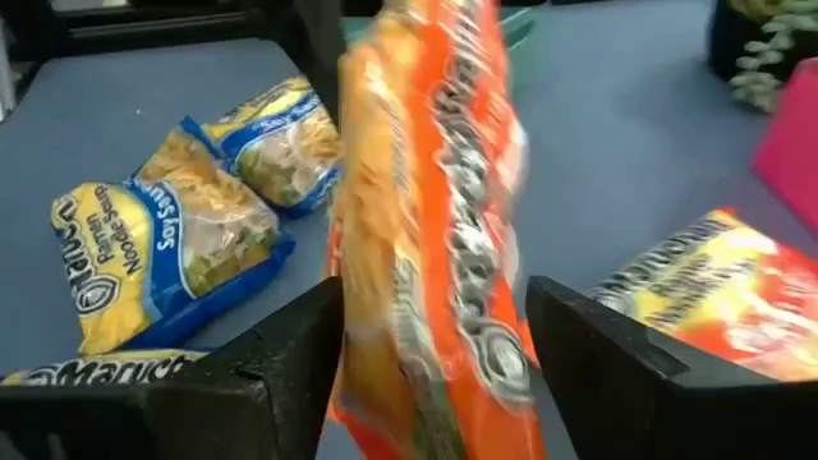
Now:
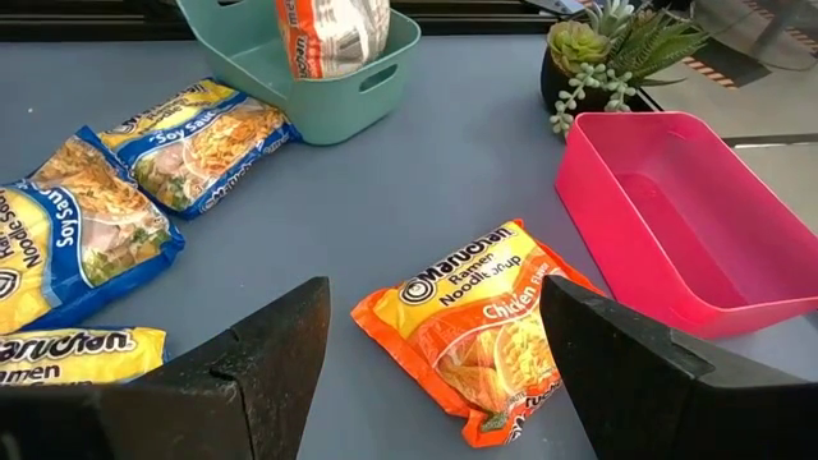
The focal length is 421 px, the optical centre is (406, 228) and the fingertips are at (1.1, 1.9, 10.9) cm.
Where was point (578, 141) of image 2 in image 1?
[802, 98]
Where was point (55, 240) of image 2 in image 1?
[156, 242]
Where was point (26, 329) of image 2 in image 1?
[124, 347]
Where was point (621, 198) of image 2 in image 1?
out of view
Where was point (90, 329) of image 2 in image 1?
[192, 350]
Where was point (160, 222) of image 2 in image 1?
[268, 220]
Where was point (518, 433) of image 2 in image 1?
out of view
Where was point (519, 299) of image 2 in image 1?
[776, 318]
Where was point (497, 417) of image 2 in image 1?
out of view
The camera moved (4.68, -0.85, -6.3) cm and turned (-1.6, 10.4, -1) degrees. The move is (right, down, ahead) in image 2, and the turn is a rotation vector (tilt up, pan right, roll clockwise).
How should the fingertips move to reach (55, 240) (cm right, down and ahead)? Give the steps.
Same point in image 1: (156, 242)
Lens distortion: small, but there's too little parallax to triangulate reliably
Estimated depth ~ 25.3 cm
Right of the camera ~ -21.4 cm
Down from the camera ~ 0.7 cm
Offset = (right, down, depth) - fingertips = (-21.4, 0.7, 25.3) - (1.1, 1.9, 10.9) = (-22.5, -1.2, 14.4) cm
If I closed now, would that point be between the fingertips? no
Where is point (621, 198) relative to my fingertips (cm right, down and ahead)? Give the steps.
Same point in image 1: out of view, so can't triangulate
Estimated depth ~ 28.7 cm
Right of the camera ~ 14.8 cm
Down from the camera ~ -2.1 cm
Offset = (right, down, depth) - fingertips = (14.8, -2.1, 28.7) - (1.1, 1.9, 10.9) = (13.7, -4.0, 17.8) cm
If I closed now, would that point be between the fingertips? no
